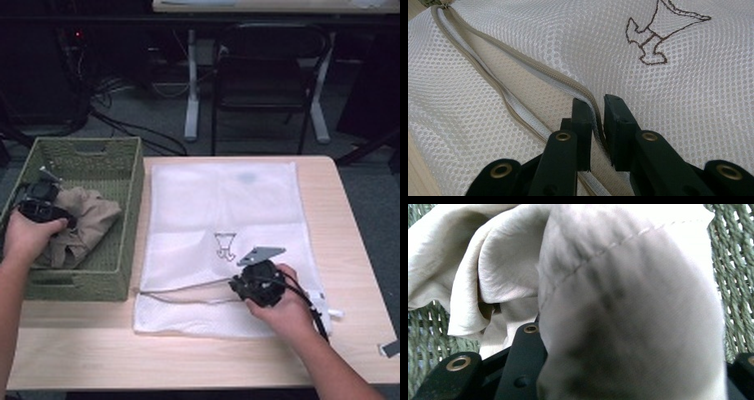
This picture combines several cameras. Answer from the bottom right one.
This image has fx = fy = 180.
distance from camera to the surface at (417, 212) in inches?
6.4 inches.
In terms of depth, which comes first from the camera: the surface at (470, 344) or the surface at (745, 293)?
The surface at (470, 344).
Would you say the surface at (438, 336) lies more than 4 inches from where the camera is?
Yes.
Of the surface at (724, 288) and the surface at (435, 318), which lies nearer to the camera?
The surface at (435, 318).
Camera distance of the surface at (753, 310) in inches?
7.1 inches.
